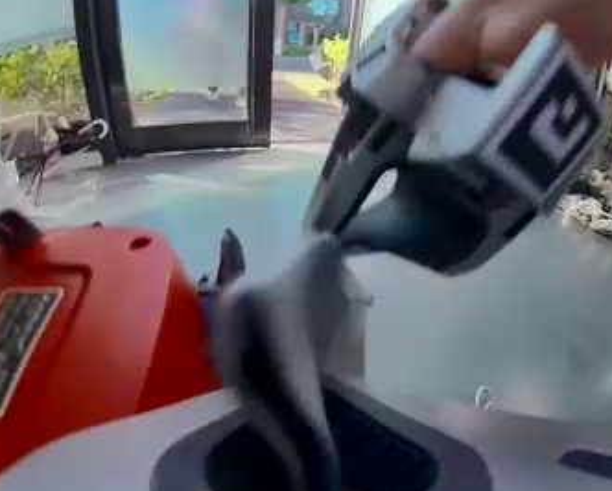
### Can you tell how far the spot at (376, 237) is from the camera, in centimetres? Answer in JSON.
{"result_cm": 18.0}

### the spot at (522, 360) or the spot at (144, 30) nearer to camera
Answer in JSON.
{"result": "spot at (522, 360)"}

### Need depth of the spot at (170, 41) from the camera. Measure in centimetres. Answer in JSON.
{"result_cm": 99.6}

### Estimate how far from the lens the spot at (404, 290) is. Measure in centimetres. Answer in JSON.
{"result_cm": 69.0}

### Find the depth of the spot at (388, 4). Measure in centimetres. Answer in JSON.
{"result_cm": 137.6}

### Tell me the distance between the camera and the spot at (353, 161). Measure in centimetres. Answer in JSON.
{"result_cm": 15.6}

